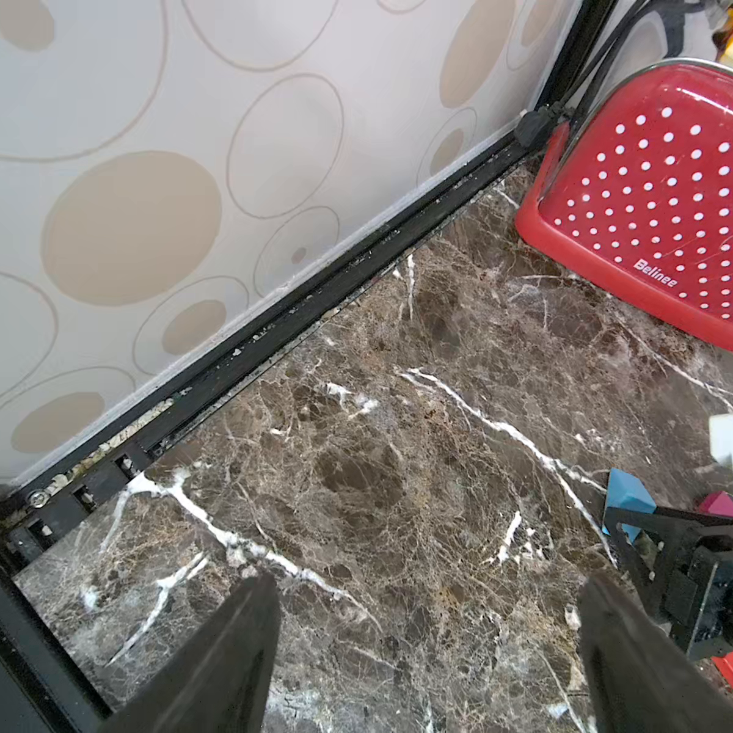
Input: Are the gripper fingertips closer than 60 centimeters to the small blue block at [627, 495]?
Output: yes
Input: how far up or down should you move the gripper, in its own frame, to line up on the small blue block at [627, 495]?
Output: 15.7 centimeters down
